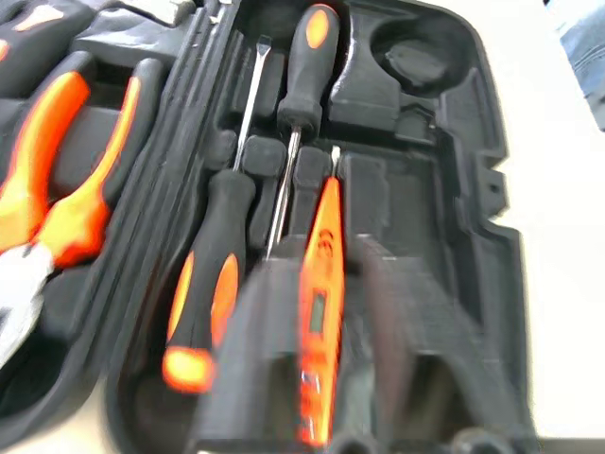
- the point at <388, 113> z-depth: 0.183 m
- distance from camera to the slim red screwdriver at <319, 283>: 0.140 m
- proximity winner the point at <552, 83> vs the point at <414, 135>: the point at <414, 135>
- depth excess of the point at <408, 110> over the point at <21, 166>: 0.050 m
- viewer distance to the point at <232, 342>: 0.066 m
- the point at <540, 337> depth: 0.166 m
- real distance the point at <21, 166> to the slim red screwdriver at <319, 283>: 0.124 m
- 3D distance between the point at <414, 135> and the point at <552, 83>: 0.128 m
